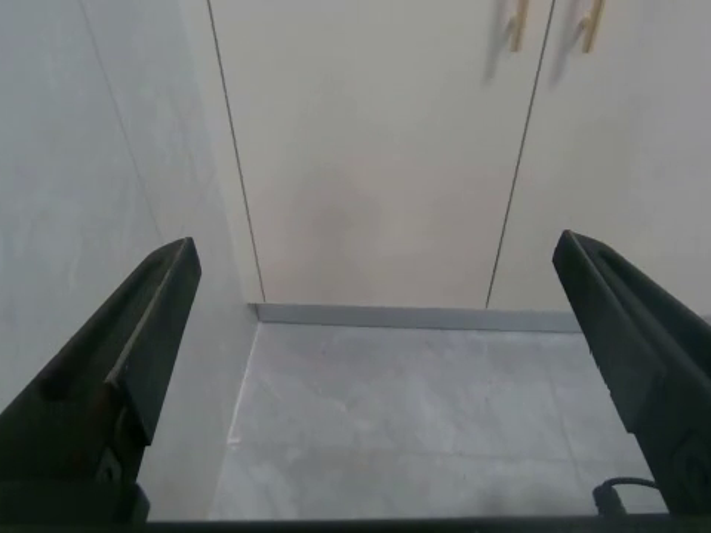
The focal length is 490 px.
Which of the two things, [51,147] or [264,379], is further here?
[264,379]

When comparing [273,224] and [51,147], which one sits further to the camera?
[273,224]

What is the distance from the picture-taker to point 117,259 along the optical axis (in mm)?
448

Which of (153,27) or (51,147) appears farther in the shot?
(153,27)

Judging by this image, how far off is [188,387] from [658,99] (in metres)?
0.705

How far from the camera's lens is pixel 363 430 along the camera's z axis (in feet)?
2.585

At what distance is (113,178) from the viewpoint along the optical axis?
0.438 m

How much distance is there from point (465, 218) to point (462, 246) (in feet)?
0.179

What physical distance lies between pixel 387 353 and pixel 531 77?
0.519 meters

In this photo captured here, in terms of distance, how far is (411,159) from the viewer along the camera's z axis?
2.208ft

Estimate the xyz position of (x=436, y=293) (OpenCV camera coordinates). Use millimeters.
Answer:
(137, 47, 835)

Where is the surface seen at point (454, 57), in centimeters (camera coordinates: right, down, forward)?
(11.8, -25.3, 58.7)

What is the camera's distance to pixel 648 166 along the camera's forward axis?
0.685 meters

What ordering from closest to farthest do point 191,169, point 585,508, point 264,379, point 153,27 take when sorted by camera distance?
1. point 153,27
2. point 191,169
3. point 585,508
4. point 264,379

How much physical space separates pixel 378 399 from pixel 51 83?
65.5 cm

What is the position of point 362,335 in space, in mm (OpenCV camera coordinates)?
(11, 132, 930)

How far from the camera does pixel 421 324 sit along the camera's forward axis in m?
0.945

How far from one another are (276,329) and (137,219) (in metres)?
0.485

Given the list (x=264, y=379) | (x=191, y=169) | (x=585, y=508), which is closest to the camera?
(x=191, y=169)

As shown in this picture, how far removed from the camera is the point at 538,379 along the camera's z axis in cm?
86.3

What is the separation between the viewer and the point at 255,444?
762mm

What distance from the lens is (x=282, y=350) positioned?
89.5 cm

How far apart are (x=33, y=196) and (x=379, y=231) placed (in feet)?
1.605
